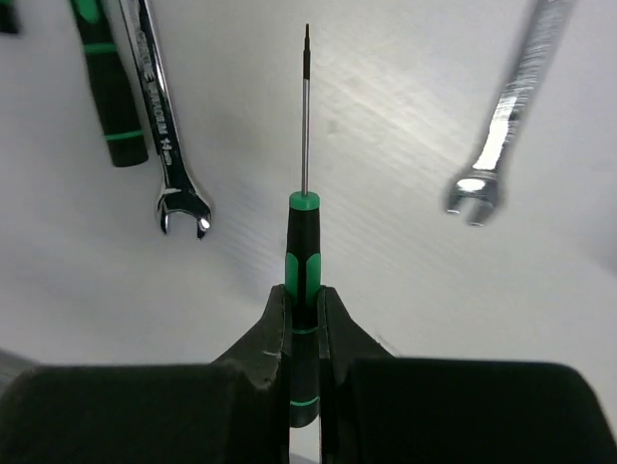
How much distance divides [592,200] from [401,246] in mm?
106

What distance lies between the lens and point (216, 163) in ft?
0.62

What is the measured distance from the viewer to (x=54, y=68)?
16.7cm

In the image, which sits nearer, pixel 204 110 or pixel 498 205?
pixel 204 110

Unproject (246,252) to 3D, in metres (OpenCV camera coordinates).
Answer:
(-0.033, 0.011, 0.210)

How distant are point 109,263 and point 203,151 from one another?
8.1 centimetres

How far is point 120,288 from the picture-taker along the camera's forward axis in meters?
0.21

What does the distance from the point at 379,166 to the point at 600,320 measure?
0.18 meters

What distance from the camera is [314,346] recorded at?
0.13 m

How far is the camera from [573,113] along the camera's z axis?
190 millimetres

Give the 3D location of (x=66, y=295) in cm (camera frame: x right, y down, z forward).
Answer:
(-13.3, 3.5, 21.5)

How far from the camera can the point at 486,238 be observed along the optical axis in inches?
8.52

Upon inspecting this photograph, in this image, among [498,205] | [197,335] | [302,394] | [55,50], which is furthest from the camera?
[197,335]

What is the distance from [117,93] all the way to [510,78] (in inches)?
6.90

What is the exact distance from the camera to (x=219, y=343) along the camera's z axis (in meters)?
0.23

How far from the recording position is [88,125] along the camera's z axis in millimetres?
178

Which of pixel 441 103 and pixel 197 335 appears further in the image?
pixel 197 335

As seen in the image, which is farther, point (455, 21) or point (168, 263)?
point (168, 263)

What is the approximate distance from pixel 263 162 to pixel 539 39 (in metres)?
0.14

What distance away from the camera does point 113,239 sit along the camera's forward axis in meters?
0.20

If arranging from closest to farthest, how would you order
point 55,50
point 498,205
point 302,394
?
point 302,394, point 55,50, point 498,205

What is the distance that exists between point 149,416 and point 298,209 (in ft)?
0.30

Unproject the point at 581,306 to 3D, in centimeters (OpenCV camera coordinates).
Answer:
(16.9, 4.6, 24.1)
